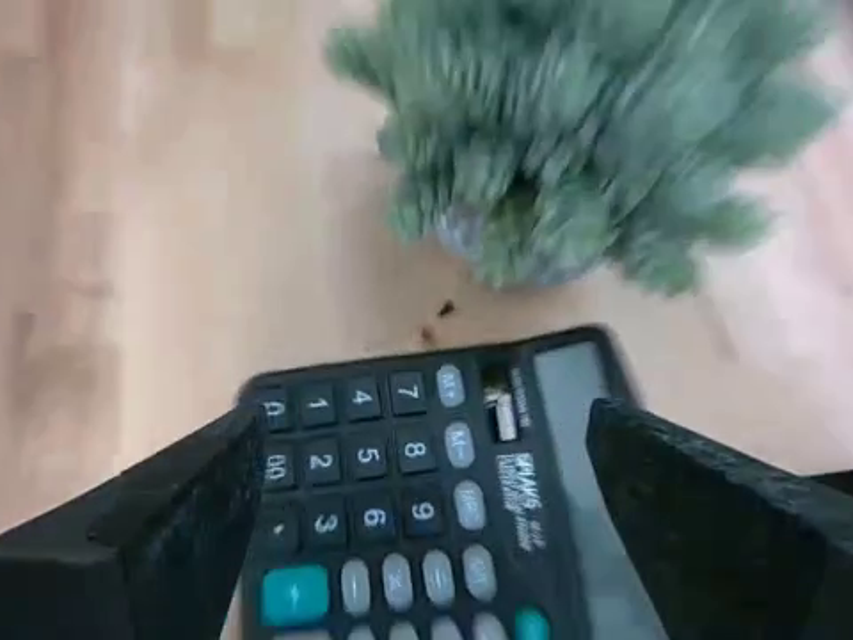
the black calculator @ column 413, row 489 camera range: 20.6 centimeters
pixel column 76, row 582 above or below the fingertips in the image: below
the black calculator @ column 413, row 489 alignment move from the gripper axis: 0.4 centimeters to the right, 7.3 centimeters down
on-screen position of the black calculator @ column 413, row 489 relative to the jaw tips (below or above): below
